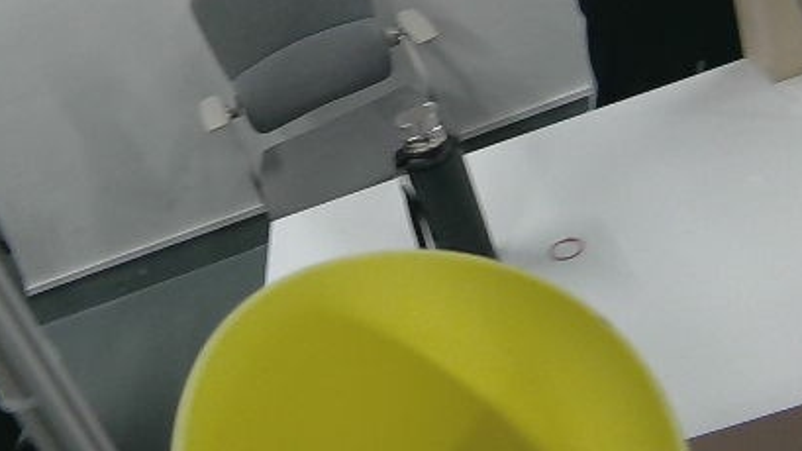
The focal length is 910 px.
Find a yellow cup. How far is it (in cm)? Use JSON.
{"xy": [397, 412], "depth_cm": 17.3}
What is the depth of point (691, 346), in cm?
89.4
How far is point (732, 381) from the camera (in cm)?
84.0
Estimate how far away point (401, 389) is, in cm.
17.6
